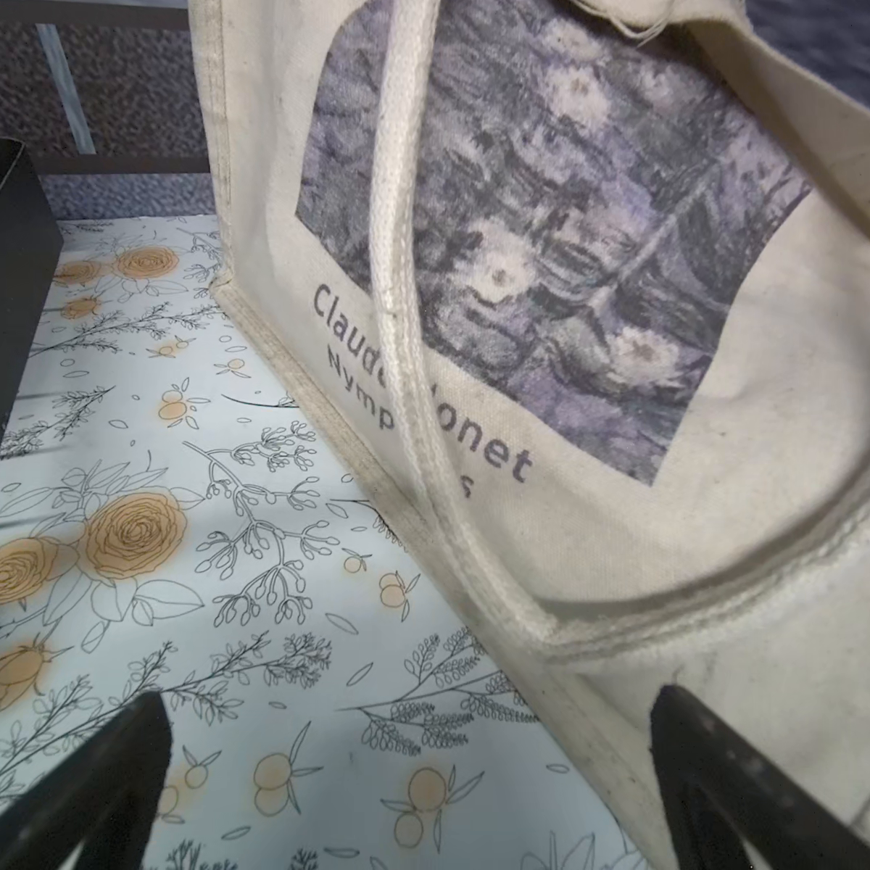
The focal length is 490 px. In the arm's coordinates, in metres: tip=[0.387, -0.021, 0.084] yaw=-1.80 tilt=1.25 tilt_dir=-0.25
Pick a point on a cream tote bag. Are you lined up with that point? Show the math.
Cream tote bag: at (683, 528)
Where the gripper would land, going straight down: (393, 801)
Gap right in the picture ≈ 0.076 m
Gap up in the picture ≈ 0.048 m
Picture right, in the arm's axes = (cos(yaw), sin(yaw)) = (cos(-1.80), sin(-1.80)) = (-0.227, -0.974)
Picture up, in the arm's axes = (-sin(yaw), cos(yaw)) = (0.974, -0.227)
Move = gap right × picture right + gap up × picture up = 0.076 × (-0.227, -0.974) + 0.048 × (0.974, -0.227) = (0.030, -0.085) m
Goal = tip + move = (0.387, -0.021) + (0.030, -0.085) = (0.417, -0.106) m
Length of the move = √(0.030² + (-0.085)²) = 0.090 m
Lined up (within 0.02 m)? 0.090 ≥ 0.02, so no
